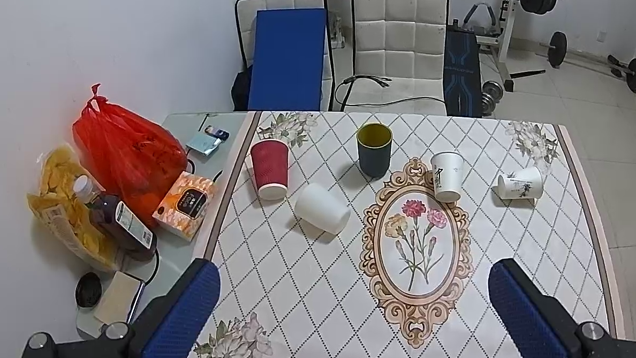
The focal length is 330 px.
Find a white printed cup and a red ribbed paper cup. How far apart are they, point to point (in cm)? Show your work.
White printed cup: at (446, 176), depth ≈ 64.5 cm
Red ribbed paper cup: at (270, 171), depth ≈ 66.7 cm
Offset across the image ≈ 36.0 cm
Depth offset = 66.7 − 64.5 = 2.2 cm
Distance = √(offset across the image² + depth offset²) = √(36.0² + 2.2²) = 36.1 cm
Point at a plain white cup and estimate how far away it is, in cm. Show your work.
Location: (322, 208)
Opposite edges: (296, 195), (346, 222)
Apparent size = √((346 − 296)² + (222 − 195)²) = 57 px
True size ≈ 10.9 cm
Depth = focal length × true size ÷ apparent size = 330 × 10.9 ÷ 57 = 63.1 cm
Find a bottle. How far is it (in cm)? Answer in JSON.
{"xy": [117, 218], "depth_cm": 50.2}
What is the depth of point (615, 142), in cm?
170.2
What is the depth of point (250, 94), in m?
1.27
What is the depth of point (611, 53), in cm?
217.9
